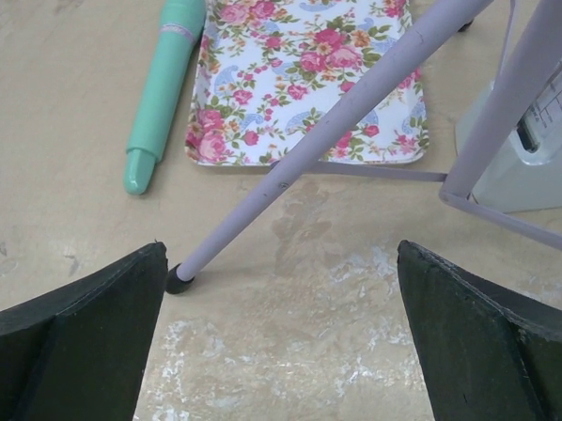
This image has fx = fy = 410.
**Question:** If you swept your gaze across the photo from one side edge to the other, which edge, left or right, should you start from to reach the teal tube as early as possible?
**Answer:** left

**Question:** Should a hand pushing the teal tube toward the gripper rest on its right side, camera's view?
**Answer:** no

